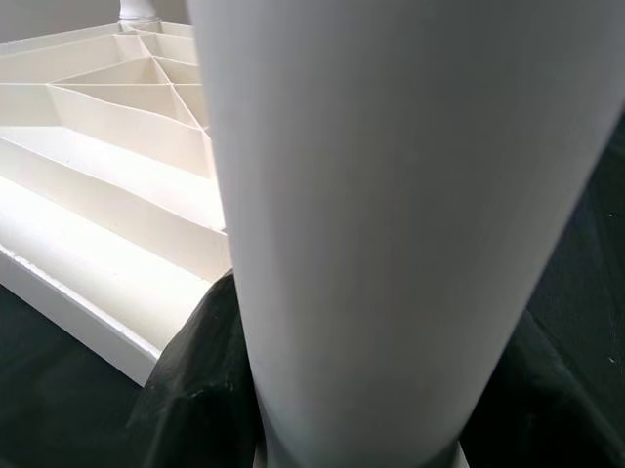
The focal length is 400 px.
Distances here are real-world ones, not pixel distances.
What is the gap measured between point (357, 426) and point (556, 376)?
29 mm

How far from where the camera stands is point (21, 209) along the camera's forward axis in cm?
20.8

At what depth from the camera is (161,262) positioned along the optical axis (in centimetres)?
18.4

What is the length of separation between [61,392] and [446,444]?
0.155m

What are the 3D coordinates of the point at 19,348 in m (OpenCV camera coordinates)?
(-0.124, 0.051, 0.166)

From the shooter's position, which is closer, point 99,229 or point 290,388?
point 290,388

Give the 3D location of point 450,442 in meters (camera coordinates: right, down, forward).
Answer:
(0.021, 0.033, 0.061)

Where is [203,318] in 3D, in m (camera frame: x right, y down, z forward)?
(-0.018, 0.015, 0.064)

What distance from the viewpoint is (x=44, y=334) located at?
0.561 feet

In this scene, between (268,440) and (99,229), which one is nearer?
(268,440)

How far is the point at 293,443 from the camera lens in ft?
0.198

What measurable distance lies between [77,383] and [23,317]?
4.6 cm

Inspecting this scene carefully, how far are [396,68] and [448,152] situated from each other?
1.1 centimetres

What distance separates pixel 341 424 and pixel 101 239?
17.9 cm

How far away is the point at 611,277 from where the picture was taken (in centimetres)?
21.2

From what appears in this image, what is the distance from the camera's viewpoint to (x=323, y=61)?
4.1 centimetres

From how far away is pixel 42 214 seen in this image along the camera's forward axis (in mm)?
206

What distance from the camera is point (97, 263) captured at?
0.603ft

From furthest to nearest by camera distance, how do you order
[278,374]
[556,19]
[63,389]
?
[63,389]
[278,374]
[556,19]

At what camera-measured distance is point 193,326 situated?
0.209ft

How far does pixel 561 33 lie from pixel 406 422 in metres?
0.050

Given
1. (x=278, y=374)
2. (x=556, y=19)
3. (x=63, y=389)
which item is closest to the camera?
(x=556, y=19)

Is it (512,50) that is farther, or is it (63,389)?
(63,389)
